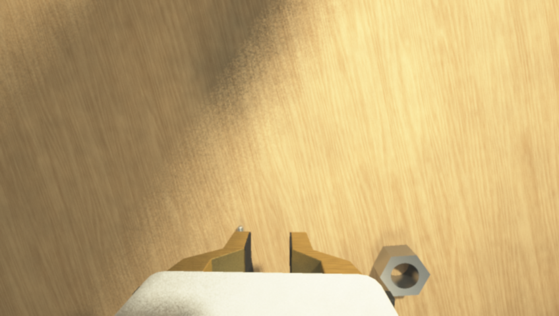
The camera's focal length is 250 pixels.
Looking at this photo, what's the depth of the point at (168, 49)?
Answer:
Roughly 23.2 centimetres.
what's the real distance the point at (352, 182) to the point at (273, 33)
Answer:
Roughly 15.6 centimetres.
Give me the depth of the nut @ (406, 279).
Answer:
Roughly 23.4 centimetres.
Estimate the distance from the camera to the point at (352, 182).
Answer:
Roughly 23.6 centimetres.
